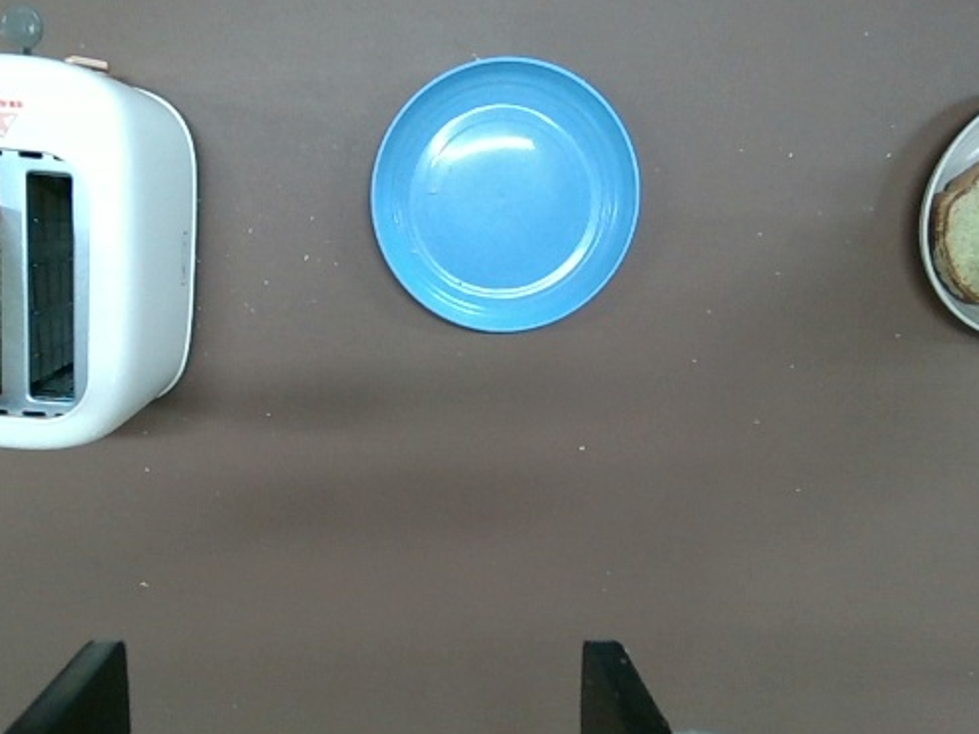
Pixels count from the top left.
**How far away from the viewer does the blue plate sit?**
Depth: 580 mm.

**Along the viewing direction, how far away is the toaster?**
Somewhere near 419 mm.

**With the gripper opened to 400 mm, will the blue plate fit between the fingers? Yes or no?**
yes

